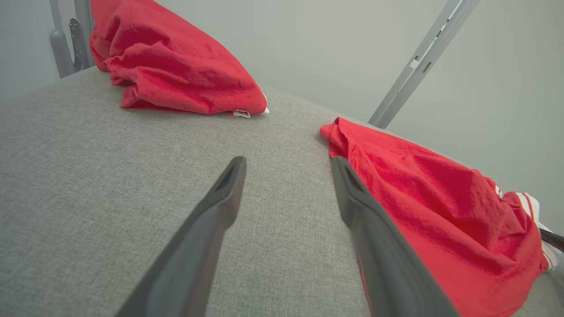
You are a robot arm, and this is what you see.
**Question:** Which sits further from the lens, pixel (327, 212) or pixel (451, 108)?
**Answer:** pixel (451, 108)

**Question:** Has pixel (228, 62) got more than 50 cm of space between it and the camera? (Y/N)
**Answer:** N

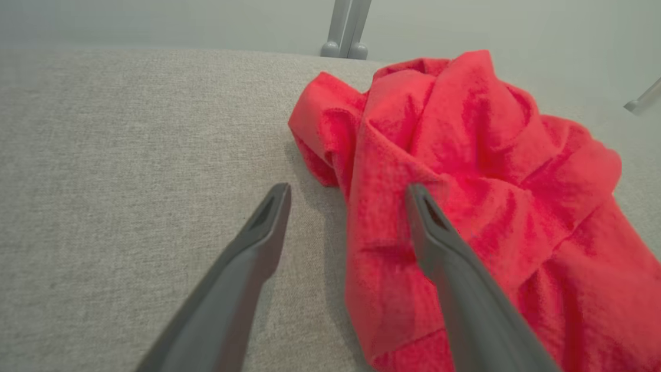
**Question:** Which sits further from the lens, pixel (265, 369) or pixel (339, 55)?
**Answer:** pixel (339, 55)

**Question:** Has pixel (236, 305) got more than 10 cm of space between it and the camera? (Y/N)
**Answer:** N

